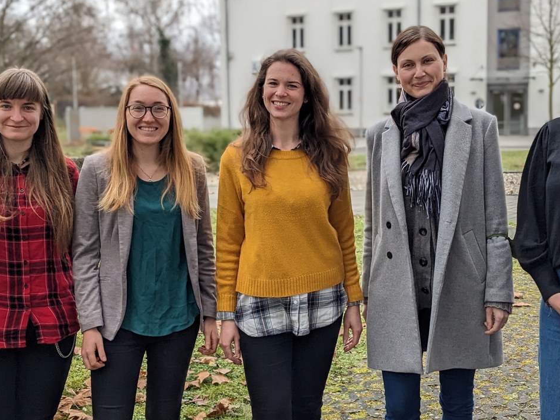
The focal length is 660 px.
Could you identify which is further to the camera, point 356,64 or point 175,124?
point 356,64

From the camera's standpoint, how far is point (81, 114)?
1659 inches

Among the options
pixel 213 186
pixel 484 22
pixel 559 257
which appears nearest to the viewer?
pixel 559 257

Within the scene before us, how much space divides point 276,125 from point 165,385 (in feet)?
4.12

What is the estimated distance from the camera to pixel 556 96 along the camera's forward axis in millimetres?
9196

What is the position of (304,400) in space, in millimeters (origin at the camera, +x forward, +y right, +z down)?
(2995, 112, 857)

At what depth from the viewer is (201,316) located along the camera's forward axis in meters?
3.05

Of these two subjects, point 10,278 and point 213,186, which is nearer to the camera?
point 10,278

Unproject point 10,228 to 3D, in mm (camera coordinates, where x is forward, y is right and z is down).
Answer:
(2789, -1114, 76)

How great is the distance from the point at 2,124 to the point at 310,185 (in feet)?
4.40

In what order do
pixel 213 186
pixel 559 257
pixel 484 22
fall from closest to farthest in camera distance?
pixel 559 257
pixel 213 186
pixel 484 22

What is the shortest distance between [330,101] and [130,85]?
918 millimetres

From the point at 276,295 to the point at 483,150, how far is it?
1.12 metres

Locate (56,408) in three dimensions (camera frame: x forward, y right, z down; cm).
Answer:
(296, -98, 87)

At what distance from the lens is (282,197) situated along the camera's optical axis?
2.85 m

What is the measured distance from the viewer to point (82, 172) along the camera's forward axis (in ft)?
9.68

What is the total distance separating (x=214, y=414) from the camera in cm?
437

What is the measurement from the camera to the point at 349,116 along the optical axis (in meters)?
32.3

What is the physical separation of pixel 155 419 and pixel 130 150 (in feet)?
3.96

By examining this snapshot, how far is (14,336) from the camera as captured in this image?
2740mm

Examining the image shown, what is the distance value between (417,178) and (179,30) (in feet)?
173

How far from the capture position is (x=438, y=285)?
2848 millimetres

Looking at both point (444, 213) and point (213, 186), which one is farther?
point (213, 186)
